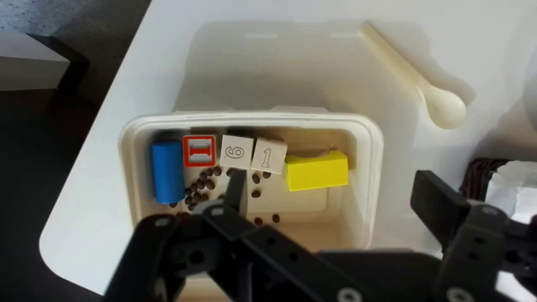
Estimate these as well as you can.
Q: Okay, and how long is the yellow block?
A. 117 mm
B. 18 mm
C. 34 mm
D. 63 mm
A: D
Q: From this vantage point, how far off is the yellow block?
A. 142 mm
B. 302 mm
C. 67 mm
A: B
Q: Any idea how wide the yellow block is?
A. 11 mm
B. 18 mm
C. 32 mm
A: C
